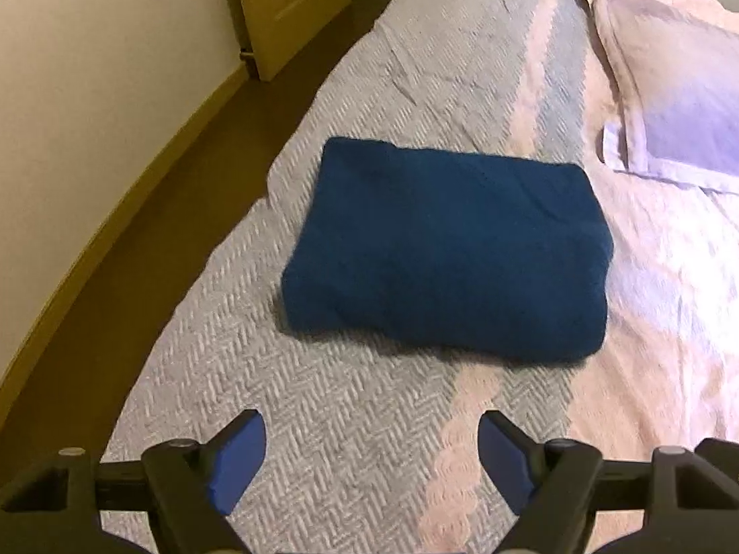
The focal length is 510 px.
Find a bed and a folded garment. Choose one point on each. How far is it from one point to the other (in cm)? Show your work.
Bed: at (354, 441), depth ≈ 38.9 cm
Folded garment: at (445, 245), depth ≈ 45.3 cm
Offset across the image ≈ 18.0 cm
Depth offset = 45.3 − 38.9 = 6.4 cm
Total distance = √(offset across the image² + depth offset²) = √(18.0² + 6.4²) = 19.1 cm
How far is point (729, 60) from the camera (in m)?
0.545
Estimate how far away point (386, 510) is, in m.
0.352
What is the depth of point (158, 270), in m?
1.163
